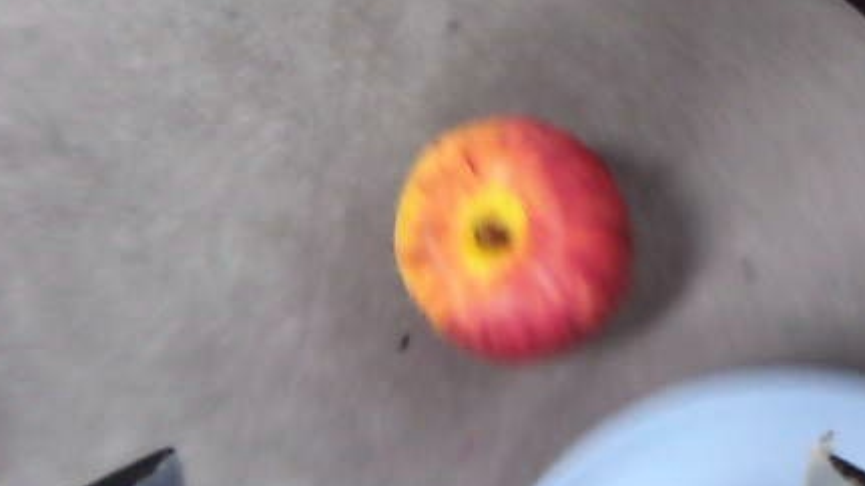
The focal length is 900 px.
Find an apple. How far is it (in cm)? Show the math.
Location: (514, 241)
Opposite edges: (511, 117), (511, 360)
Size in the image = 360 - 117 = 243 px
True size: about 7.1 cm
Depth = focal length * true size / size in the image = 900 * 7.1 / 243 = 26.3 cm
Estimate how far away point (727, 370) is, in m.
0.29
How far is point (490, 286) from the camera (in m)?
0.25
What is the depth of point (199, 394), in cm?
32.7
